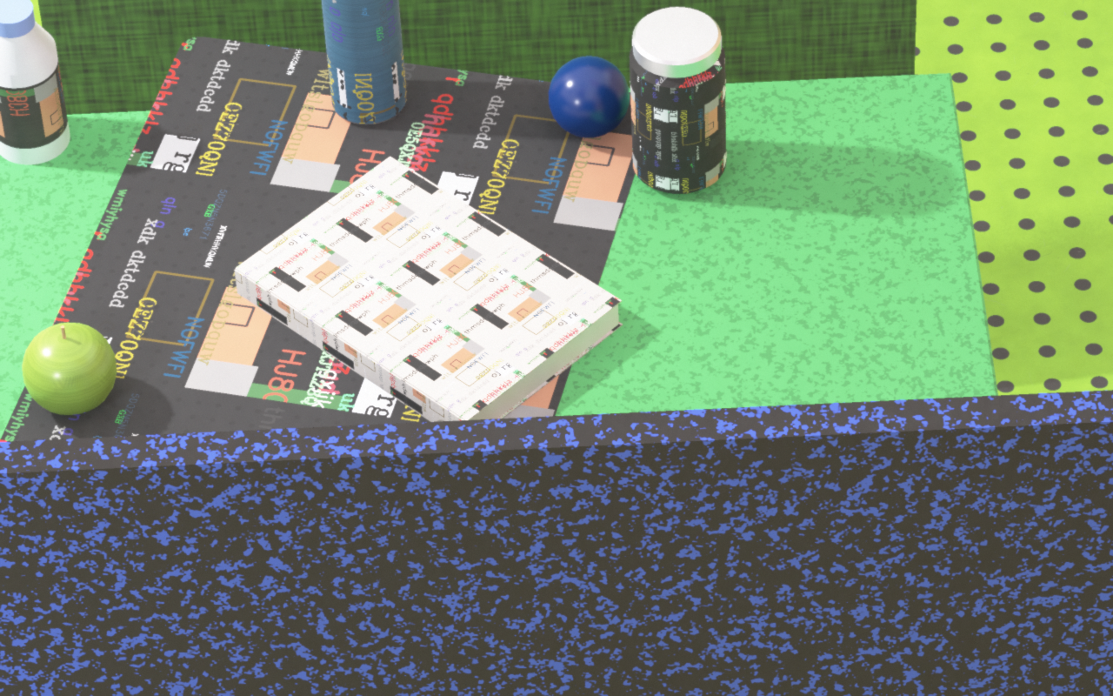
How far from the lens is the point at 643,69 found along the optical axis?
2802mm

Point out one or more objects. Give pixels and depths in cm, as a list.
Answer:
- ball [589, 97]: 287.4 cm

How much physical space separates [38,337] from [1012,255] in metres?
1.299

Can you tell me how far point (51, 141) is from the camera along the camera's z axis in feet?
9.545

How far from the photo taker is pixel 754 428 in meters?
1.894

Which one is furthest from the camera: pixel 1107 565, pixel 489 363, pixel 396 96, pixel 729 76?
pixel 729 76

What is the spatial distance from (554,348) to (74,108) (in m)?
0.781

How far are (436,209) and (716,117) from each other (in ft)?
0.659

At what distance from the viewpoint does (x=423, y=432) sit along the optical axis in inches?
74.78

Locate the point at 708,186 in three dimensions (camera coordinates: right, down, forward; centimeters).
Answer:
(10.4, -11.1, 286.5)

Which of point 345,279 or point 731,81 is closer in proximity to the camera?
point 345,279

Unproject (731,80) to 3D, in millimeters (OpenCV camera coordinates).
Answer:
(142, -217, 3382)

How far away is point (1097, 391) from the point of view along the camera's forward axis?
6.240 ft

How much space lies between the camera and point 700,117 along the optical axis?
281.6cm

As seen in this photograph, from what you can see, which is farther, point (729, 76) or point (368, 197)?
point (729, 76)

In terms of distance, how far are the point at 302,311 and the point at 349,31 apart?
0.219m

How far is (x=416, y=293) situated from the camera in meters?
2.776

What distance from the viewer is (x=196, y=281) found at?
9.271 ft
